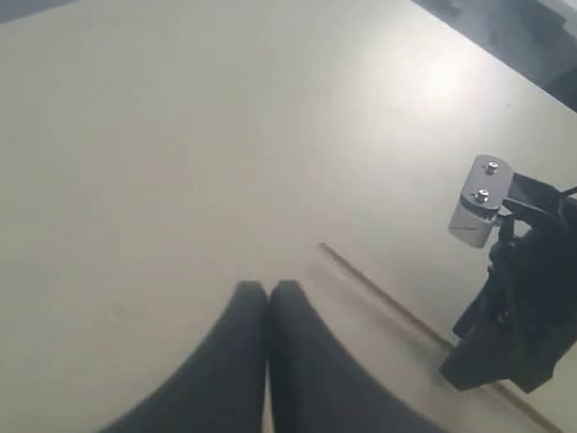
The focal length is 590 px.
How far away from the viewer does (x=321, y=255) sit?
1.583 feet

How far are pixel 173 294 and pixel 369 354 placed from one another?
14.7 centimetres

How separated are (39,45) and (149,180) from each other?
0.565ft

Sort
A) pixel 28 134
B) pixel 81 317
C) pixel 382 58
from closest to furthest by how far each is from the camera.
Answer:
pixel 81 317 < pixel 28 134 < pixel 382 58

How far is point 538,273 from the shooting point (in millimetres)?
361

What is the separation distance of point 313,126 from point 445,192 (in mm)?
147

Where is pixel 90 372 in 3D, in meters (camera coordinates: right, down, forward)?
(-0.116, 0.091, 0.354)

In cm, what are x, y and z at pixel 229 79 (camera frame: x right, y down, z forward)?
(-5.9, -13.7, 58.8)

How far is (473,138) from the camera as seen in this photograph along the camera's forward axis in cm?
69.0

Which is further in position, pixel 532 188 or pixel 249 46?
pixel 249 46

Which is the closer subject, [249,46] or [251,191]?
[251,191]

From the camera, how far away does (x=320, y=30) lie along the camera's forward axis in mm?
723

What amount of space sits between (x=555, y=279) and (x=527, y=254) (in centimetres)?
2.1

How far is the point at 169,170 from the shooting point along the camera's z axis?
478 millimetres

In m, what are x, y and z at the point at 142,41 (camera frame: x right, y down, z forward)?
(-0.143, -0.171, 0.574)

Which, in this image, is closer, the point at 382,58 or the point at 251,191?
the point at 251,191

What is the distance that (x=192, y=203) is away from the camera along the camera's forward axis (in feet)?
1.527

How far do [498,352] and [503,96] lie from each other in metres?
0.496

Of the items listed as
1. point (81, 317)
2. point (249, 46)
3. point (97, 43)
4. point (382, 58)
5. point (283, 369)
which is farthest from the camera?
point (382, 58)

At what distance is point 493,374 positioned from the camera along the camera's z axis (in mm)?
401

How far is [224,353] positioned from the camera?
0.087 m

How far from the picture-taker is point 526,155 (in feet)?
2.334

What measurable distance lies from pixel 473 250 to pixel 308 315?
0.487 m
